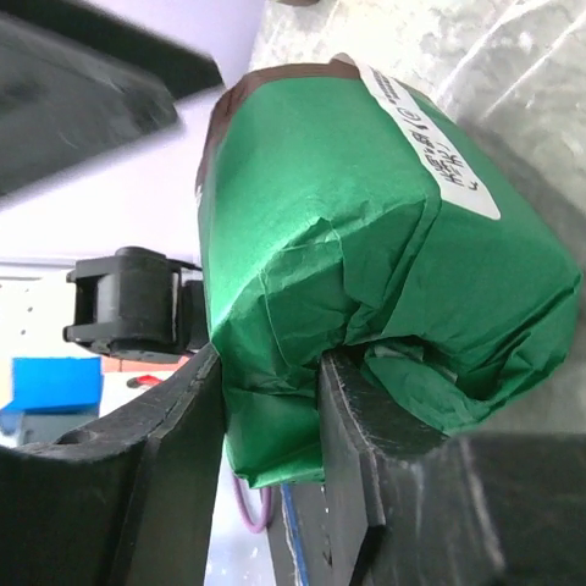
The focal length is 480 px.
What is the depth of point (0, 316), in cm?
37.3
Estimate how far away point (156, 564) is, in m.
0.074
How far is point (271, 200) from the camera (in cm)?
12.5
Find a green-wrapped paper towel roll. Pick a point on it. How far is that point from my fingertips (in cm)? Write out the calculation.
Where the fingertips would meet: at (272, 350), depth ≈ 14.9 cm
Green-wrapped paper towel roll: at (358, 225), depth ≈ 10.7 cm
Ahead = object depth - fingertip depth = 10.7 - 14.9 = -4.2 cm
Right of the fingertips ≈ 2.1 cm
Down from the fingertips ≈ -3.3 cm
Distance = √(ahead² + right² + down²) = √((-4.2)² + 2.1² + (-3.3)²) = 5.7 cm
